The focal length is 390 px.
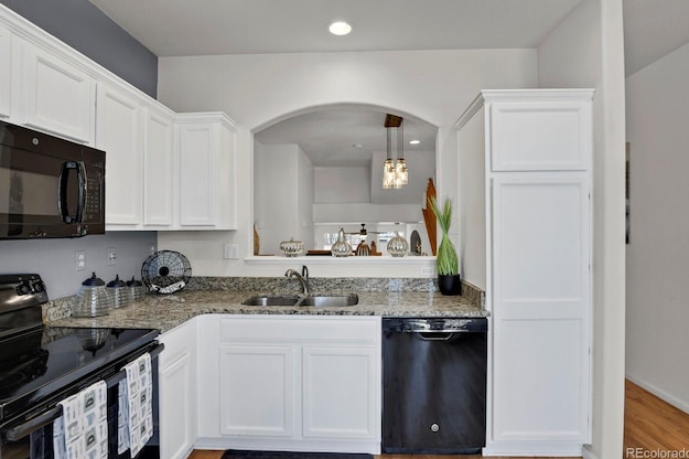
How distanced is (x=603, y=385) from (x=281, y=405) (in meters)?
1.78

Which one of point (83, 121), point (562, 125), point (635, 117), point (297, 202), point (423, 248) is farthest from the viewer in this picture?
point (423, 248)

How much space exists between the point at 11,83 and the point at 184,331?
1340 mm

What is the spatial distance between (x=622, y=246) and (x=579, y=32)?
50.4 inches

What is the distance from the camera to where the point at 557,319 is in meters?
2.22

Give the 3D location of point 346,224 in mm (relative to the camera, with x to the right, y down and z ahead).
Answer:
(41, -92, 7316)

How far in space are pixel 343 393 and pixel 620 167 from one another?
1.97 meters

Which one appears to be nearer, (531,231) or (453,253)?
(531,231)

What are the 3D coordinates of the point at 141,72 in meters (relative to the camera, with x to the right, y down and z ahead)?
(-1.46, -1.13, 2.83)

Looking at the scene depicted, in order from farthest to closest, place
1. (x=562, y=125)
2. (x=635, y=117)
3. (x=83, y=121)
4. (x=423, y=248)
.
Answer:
(x=423, y=248)
(x=635, y=117)
(x=562, y=125)
(x=83, y=121)

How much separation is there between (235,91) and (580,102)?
2.33 meters

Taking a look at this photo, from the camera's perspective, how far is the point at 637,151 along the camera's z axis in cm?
331

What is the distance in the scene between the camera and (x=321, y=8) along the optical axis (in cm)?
237

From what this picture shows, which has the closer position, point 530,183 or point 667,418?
point 530,183

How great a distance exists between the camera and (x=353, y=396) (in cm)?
229

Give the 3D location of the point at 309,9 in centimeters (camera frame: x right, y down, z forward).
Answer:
(-21, -133, 238)

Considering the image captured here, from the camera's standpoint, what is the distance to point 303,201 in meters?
6.31

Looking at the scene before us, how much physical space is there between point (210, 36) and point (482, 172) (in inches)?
80.5

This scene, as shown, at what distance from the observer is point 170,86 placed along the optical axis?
3.05 metres

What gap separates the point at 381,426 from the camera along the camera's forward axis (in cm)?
229

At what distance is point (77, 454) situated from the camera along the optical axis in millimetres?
1283

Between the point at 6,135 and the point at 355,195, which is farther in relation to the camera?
the point at 355,195

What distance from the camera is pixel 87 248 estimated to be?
228cm
